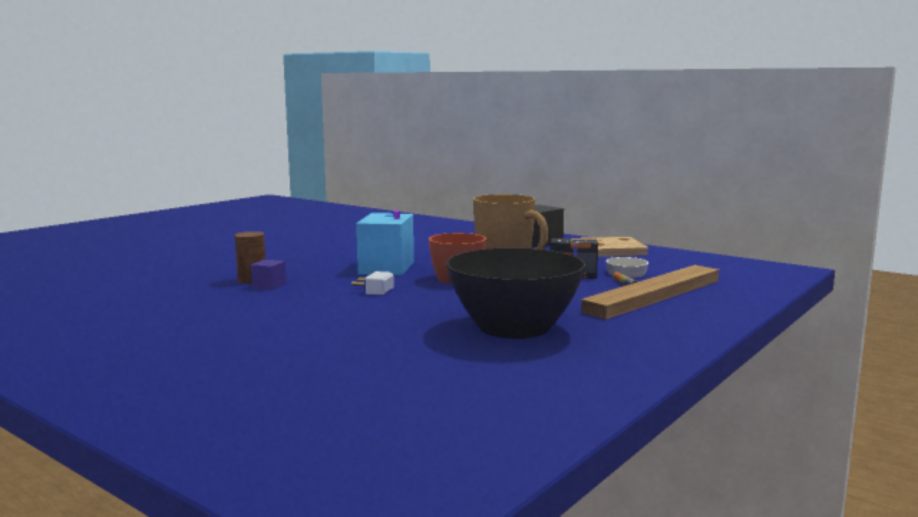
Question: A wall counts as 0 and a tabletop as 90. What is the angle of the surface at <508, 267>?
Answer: 21 degrees

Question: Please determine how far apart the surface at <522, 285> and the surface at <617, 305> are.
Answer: 6.3 inches

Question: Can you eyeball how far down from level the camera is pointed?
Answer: 13 degrees

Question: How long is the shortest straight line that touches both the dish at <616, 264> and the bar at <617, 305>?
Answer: 1.7 inches

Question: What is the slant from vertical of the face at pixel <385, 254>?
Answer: 0 degrees

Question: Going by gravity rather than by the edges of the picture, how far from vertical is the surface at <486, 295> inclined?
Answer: 20 degrees

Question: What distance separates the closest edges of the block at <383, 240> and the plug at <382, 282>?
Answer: 2.4 inches

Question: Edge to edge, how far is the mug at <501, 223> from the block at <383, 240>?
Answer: 3.2 inches

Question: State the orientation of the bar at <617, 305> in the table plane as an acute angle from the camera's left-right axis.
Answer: 43 degrees

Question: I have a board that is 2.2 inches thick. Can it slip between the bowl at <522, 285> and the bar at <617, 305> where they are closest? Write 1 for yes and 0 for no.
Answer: 0

